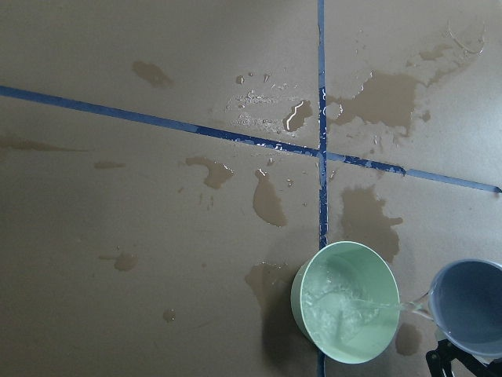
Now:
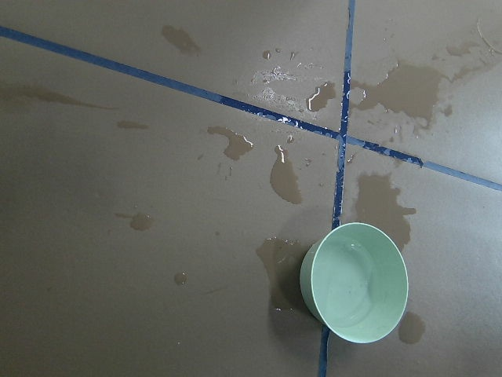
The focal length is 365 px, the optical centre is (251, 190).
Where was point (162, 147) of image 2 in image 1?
[141, 184]
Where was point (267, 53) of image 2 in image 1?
[240, 77]
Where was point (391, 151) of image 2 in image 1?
[372, 163]
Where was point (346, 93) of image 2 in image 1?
[322, 110]
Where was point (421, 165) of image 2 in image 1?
[404, 173]
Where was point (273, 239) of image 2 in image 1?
[261, 265]
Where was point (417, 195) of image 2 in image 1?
[403, 205]
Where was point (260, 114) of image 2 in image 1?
[237, 140]
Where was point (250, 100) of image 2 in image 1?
[227, 127]
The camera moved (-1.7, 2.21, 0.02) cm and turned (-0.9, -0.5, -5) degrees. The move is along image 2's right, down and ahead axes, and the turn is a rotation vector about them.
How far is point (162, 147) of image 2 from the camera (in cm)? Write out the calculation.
Same point in image 1: (141, 184)
Lens distortion: small
With the camera's turn undone = (141, 184) rotated by (0.9, 0.5, 5) degrees = (146, 169)
Shift in y = 169 - 147 = 22 px
Pixels from centre = 169 - 190 = -21 px
Depth = (focal length * move down - pixels from centre * move ahead) / shift = (365 * 2.21 - (-21) * 0.02) / 22 = (806.65 - (-0.42)) / 22 = 807.07 / 22 = 36.7 cm
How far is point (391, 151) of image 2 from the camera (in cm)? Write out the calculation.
Same point in image 1: (372, 163)
Lens distortion: small
With the camera's turn undone = (372, 163) rotated by (0.9, 0.5, 5) degrees = (378, 168)
Shift in y = 168 - 151 = 17 px
Pixels from centre = 168 - 190 = -22 px
Depth = (focal length * move down - pixels from centre * move ahead) / shift = (365 * 2.21 - (-22) * 0.02) / 17 = (806.65 - (-0.44)) / 17 = 807.09 / 17 = 47.5 cm
